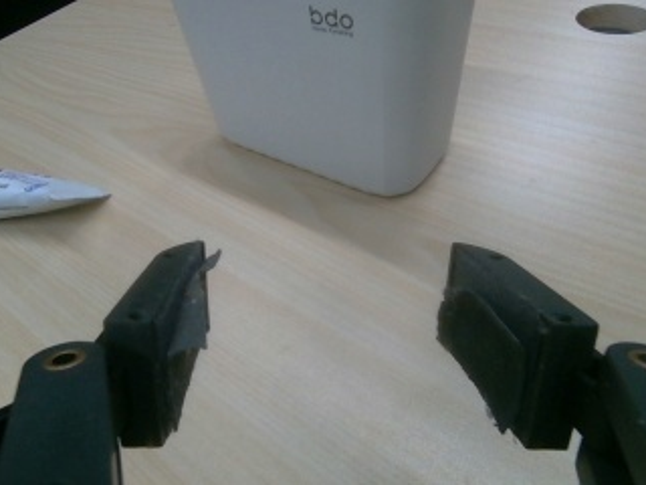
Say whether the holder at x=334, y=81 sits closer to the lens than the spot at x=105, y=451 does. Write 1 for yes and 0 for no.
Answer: 0
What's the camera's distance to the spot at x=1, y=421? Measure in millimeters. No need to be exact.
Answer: 58 millimetres
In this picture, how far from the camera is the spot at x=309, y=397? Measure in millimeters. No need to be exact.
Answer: 175 millimetres
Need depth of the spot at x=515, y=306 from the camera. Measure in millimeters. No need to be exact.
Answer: 77 millimetres
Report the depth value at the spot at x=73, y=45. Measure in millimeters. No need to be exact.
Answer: 421 millimetres
